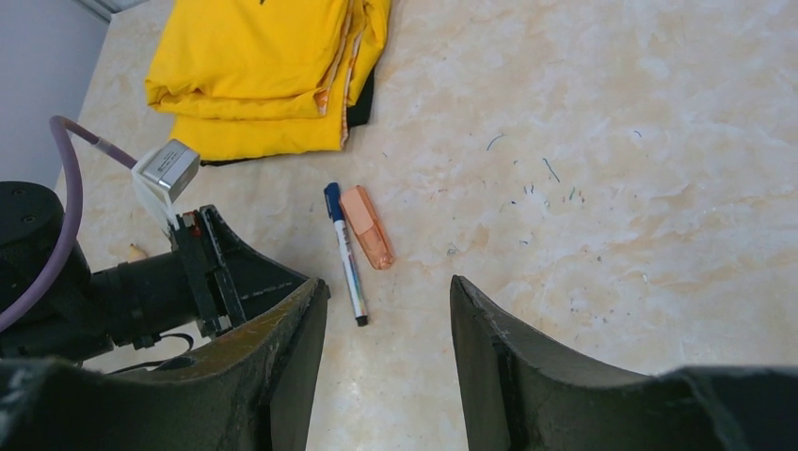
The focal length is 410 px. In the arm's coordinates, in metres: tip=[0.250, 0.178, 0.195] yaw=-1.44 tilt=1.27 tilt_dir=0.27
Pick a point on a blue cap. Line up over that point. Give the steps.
Blue cap: at (330, 192)
Where the gripper would land: (494, 335)
Offset right in the image ≈ -0.142 m
Offset up in the image ≈ 0.141 m
Image right, in the arm's axes = (cos(yaw), sin(yaw)) = (cos(-1.44), sin(-1.44)) = (0.130, -0.991)
Image up, in the arm's axes = (-sin(yaw), cos(yaw)) = (0.991, 0.130)
Move = offset right · image right + offset up · image up = -0.142 · (0.130, -0.991) + 0.141 · (0.991, 0.130) = (0.121, 0.159) m
Target = tip + move = (0.250, 0.178) + (0.121, 0.159) = (0.371, 0.337) m
Distance to move = √(0.121² + 0.159²) = 0.200 m
Lined up before the move (within 0.02 m)? 0.200 ≥ 0.02, so no
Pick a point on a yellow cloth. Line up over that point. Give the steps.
Yellow cloth: at (262, 66)
Where the gripper would land: (494, 335)
Offset right in the image ≈ -0.216 m
Offset up in the image ≈ 0.292 m
Image right, in the arm's axes = (cos(yaw), sin(yaw)) = (cos(-1.44), sin(-1.44)) = (0.130, -0.991)
Image up, in the arm's axes = (-sin(yaw), cos(yaw)) = (0.991, 0.130)
Move = offset right · image right + offset up · image up = -0.216 · (0.130, -0.991) + 0.292 · (0.991, 0.130) = (0.261, 0.252) m
Target = tip + move = (0.250, 0.178) + (0.261, 0.252) = (0.511, 0.430) m
Distance to move = √(0.261² + 0.252²) = 0.363 m
Lined up before the move (within 0.02 m)? 0.363 ≥ 0.02, so no
